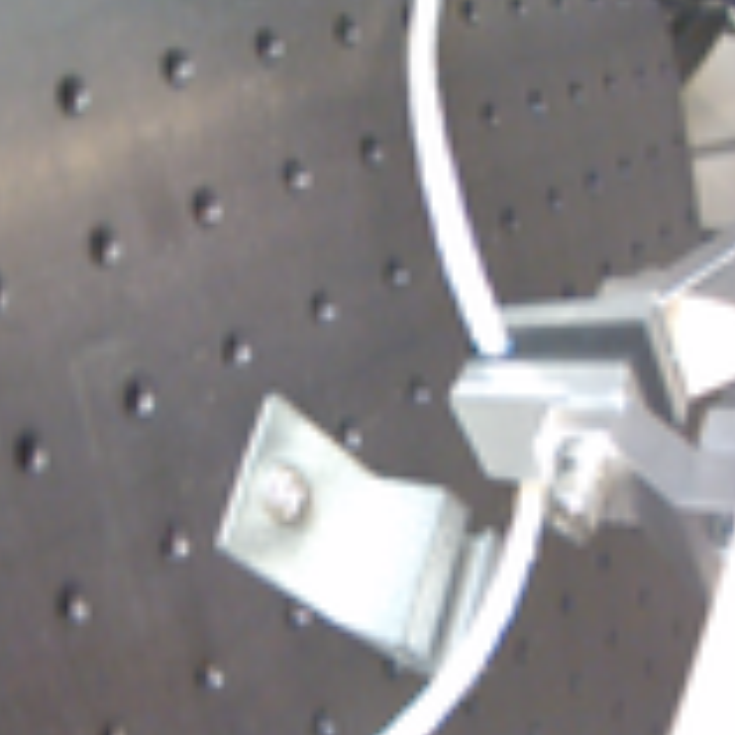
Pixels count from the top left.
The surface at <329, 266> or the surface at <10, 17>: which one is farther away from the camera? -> the surface at <329, 266>
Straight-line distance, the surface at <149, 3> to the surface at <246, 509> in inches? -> 3.4 inches
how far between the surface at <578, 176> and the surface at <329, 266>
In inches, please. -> 4.3 inches
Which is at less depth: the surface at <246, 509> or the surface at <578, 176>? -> the surface at <246, 509>
